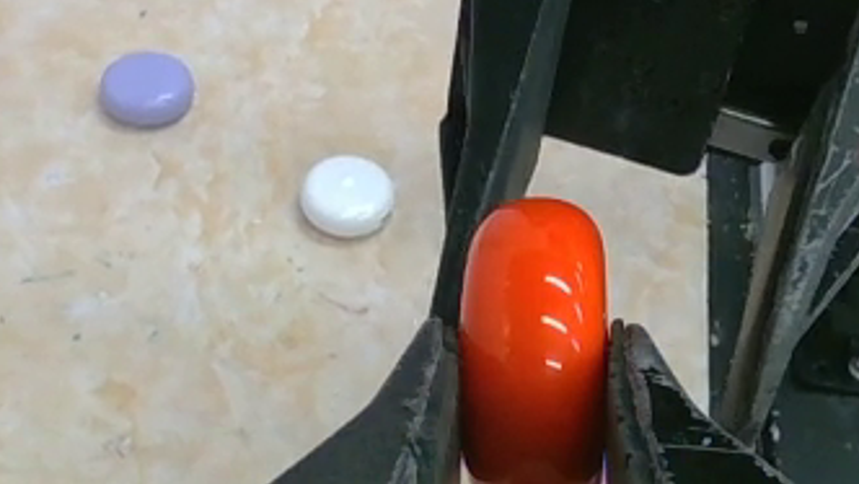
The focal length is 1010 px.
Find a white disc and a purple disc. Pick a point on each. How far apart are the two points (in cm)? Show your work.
White disc: at (345, 195), depth ≈ 53.0 cm
Purple disc: at (151, 89), depth ≈ 55.5 cm
Gap in the image plane ≈ 12.7 cm
Depth gap = 55.5 − 53.0 = 2.5 cm
Straight-line distance = √(gap in the image plane² + depth gap²) = √(12.7² + 2.5²) = 12.9 cm
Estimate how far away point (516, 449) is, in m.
0.13
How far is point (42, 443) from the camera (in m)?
0.43
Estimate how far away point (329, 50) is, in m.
0.63
